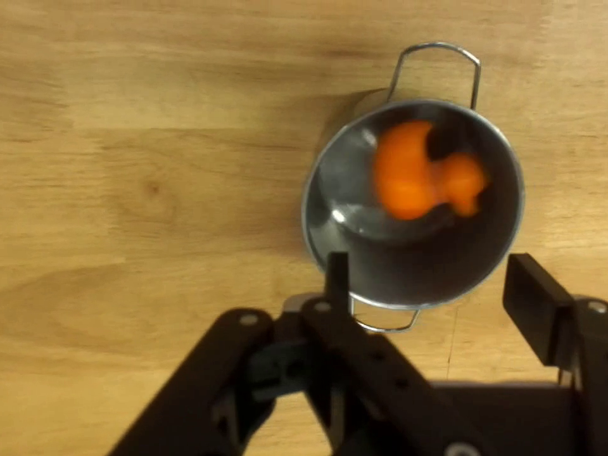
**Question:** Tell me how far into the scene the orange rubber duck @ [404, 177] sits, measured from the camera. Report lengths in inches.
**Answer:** 9.2 in

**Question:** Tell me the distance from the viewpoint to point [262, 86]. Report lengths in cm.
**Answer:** 24.0 cm

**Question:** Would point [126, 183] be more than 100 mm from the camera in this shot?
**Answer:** yes

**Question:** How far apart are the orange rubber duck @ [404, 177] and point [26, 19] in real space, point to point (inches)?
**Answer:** 7.5 in

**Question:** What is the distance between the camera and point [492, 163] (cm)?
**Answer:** 22.1 cm

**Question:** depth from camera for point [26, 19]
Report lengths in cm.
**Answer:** 22.5 cm

